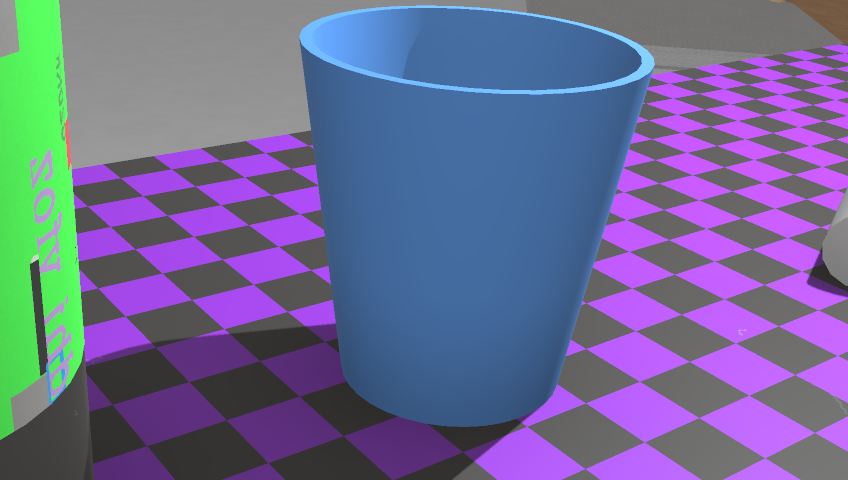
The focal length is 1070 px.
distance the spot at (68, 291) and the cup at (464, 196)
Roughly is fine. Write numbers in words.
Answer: three inches
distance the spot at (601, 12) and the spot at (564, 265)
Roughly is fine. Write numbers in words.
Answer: fifty-five inches
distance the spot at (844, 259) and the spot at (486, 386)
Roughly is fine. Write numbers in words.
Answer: six inches
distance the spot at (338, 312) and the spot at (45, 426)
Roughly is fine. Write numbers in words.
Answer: four inches
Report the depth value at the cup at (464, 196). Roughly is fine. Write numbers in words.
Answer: nine inches
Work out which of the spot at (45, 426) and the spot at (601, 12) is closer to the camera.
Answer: the spot at (45, 426)
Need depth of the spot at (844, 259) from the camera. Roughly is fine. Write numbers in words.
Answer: fourteen inches
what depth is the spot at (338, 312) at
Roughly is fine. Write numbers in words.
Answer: eleven inches
